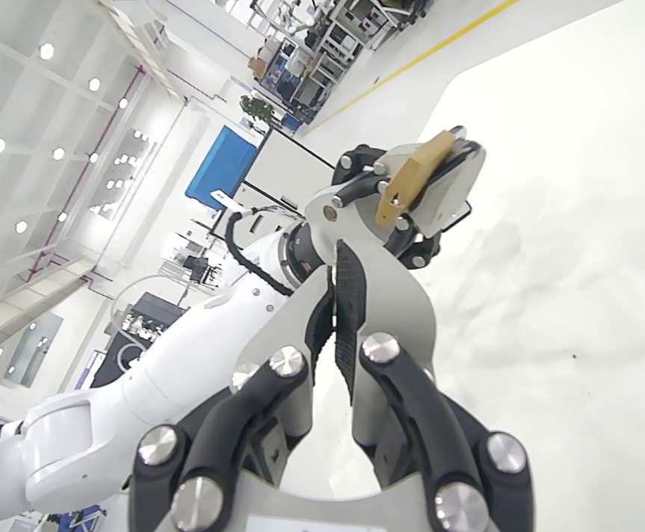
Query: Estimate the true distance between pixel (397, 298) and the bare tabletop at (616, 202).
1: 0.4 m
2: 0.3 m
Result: 2: 0.3 m
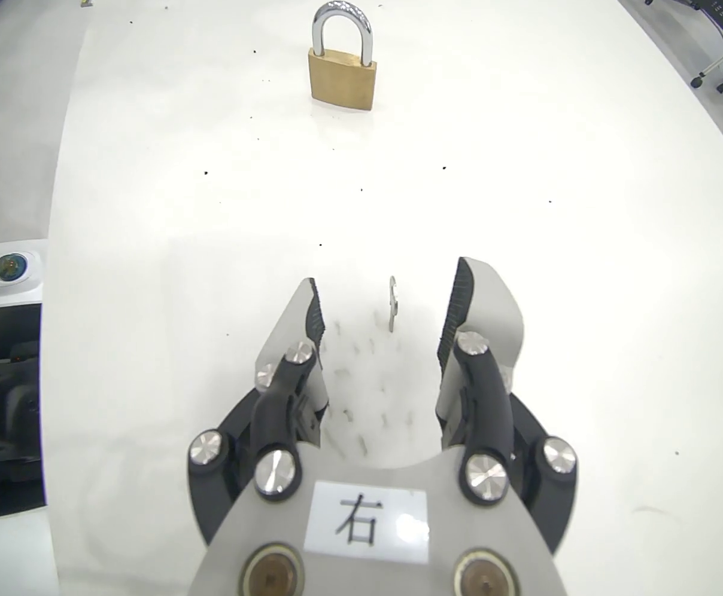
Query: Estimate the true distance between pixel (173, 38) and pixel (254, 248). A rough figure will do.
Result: 0.2 m
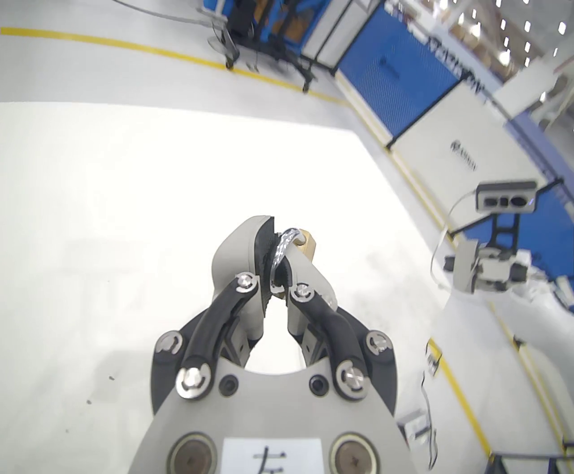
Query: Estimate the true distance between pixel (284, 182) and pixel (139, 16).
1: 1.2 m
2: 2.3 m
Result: 2: 2.3 m
